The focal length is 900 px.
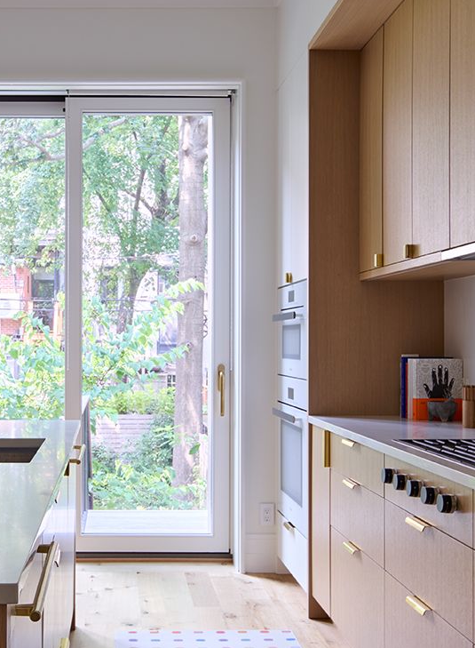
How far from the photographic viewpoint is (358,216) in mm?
3825

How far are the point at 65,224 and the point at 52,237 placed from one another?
10 cm

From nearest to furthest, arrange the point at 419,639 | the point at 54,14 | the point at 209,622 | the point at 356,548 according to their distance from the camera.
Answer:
the point at 419,639 < the point at 356,548 < the point at 209,622 < the point at 54,14

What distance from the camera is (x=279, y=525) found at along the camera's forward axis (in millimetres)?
4457

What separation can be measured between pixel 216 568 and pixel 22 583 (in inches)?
134

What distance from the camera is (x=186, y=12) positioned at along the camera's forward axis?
4.56 metres

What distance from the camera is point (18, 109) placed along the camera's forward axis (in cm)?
469

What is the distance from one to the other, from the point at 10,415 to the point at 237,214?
1.59 m

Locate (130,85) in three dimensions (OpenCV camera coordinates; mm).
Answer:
(-549, -1213, 4591)

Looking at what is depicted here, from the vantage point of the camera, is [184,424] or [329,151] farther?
[184,424]

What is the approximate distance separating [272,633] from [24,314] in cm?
211

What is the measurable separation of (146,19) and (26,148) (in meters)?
0.91

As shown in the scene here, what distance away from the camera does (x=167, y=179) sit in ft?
15.6

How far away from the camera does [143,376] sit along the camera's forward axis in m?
4.72

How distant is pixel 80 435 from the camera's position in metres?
4.45

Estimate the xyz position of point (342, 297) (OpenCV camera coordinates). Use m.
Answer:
(0.43, -0.11, 3.77)

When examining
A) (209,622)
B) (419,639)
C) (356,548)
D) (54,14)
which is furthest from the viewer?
(54,14)

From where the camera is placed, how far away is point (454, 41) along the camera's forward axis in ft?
9.06

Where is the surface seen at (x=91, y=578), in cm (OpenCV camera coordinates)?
(-70, 122, 430)

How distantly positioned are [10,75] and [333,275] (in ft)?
6.47

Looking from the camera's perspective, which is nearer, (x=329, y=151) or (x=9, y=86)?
(x=329, y=151)

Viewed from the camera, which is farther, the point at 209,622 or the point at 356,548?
the point at 209,622

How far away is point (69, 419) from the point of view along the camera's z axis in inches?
182
